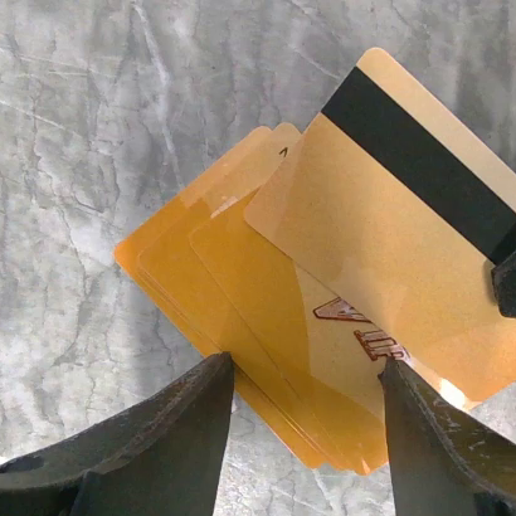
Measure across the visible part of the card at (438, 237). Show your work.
Real size ≈ 5.1 cm
Endpoints: (371, 319), (500, 163)
Size in the image = √((500 − 371)² + (319 − 163)²) = 202 px
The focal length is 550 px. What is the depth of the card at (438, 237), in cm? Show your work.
Depth = focal length × real size ÷ size in the image = 550 × 5.1 ÷ 202 = 13.9 cm
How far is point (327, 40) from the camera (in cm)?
13.8
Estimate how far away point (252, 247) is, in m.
0.141
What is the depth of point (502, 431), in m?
0.167
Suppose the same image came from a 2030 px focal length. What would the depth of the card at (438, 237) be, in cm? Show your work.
Depth = focal length × real size ÷ size in the image = 2030 × 5.1 ÷ 202 = 51.3 cm
